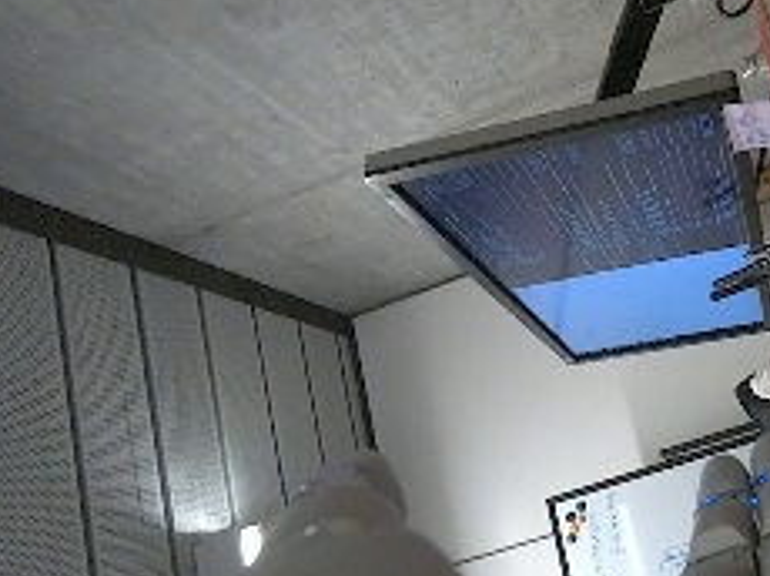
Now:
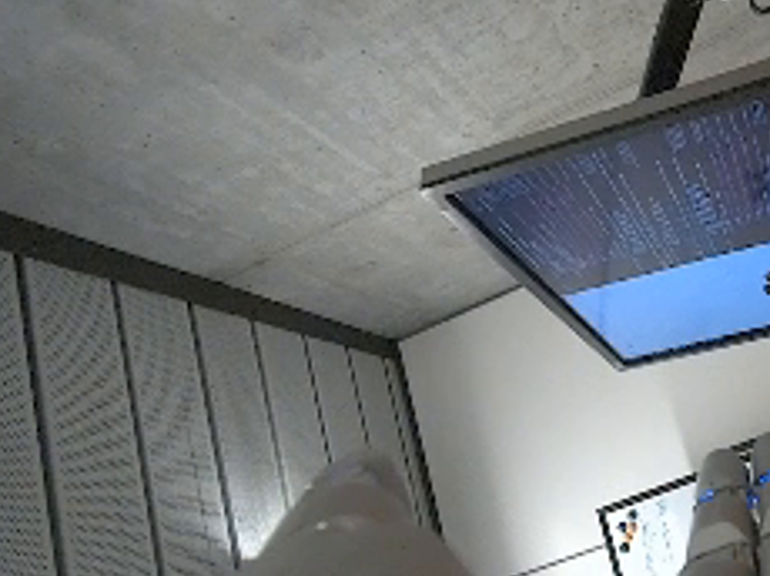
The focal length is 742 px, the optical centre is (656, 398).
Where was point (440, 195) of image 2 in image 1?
[384, 184]
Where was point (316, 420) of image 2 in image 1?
[263, 397]
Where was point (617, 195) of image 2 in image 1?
[567, 195]
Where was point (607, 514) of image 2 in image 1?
[556, 503]
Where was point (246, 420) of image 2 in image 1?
[188, 394]
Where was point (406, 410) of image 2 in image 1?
[357, 390]
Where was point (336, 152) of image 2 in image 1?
[291, 123]
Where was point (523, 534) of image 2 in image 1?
[471, 520]
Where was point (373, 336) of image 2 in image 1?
[327, 311]
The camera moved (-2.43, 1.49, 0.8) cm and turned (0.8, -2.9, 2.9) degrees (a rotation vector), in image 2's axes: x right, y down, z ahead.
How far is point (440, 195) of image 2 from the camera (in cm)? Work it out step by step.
Same point in image 1: (384, 184)
Lens distortion: small, but non-square pixels can throw off triangulation
Depth by eye ≈ 73.8 cm
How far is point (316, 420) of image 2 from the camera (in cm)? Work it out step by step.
Same point in image 1: (263, 397)
Lens distortion: small
Corrected for the turn = (263, 397) rotated by (-0.8, 2.9, -2.9) degrees = (310, 426)
Disparity in x = 310 - 316 = -6 px, too small to triangulate
Depth by eye ≈ 211.9 cm
